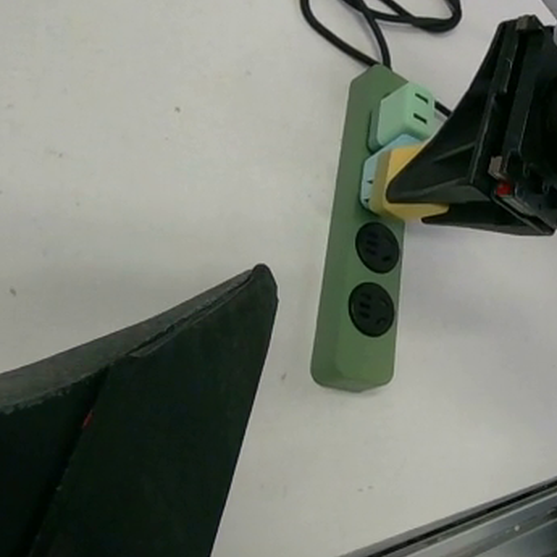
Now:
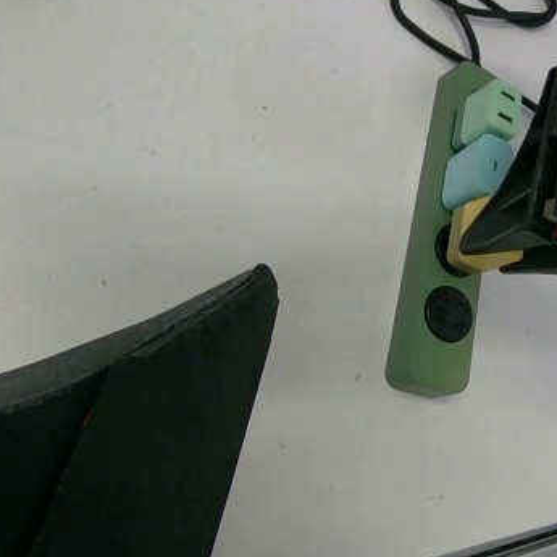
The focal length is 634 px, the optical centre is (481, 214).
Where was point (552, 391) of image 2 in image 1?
[471, 380]
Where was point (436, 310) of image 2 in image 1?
[360, 306]
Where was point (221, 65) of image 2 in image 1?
[131, 66]
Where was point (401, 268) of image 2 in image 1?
[321, 268]
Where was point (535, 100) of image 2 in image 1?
[443, 103]
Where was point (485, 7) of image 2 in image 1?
[393, 12]
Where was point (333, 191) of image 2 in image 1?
[251, 193]
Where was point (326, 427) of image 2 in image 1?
[254, 426]
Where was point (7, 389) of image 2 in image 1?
on the gripper
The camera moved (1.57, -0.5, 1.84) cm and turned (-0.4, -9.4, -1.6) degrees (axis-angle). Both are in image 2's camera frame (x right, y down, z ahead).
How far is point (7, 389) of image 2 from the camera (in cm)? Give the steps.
Match in image 1: it moves with the camera, so can't triangulate
Depth by eye ≈ 8.0 cm
